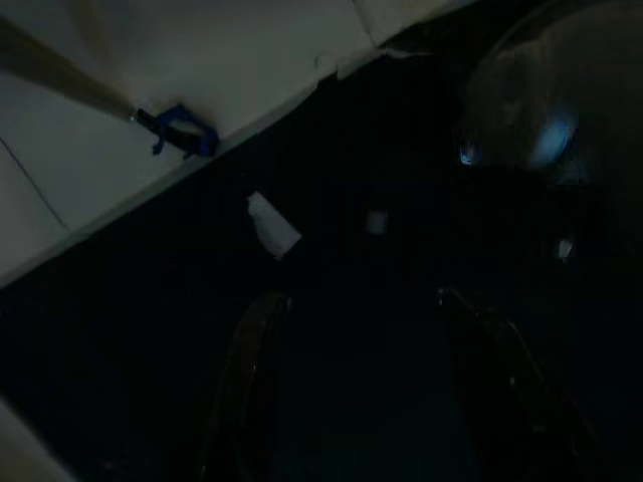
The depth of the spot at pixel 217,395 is 69 mm.
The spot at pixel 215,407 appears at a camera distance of 67 mm.
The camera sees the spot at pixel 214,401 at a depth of 68 mm.
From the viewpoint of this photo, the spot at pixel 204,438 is 63 mm away.
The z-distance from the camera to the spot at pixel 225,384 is 70 mm.
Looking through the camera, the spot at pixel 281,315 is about 94 mm away.
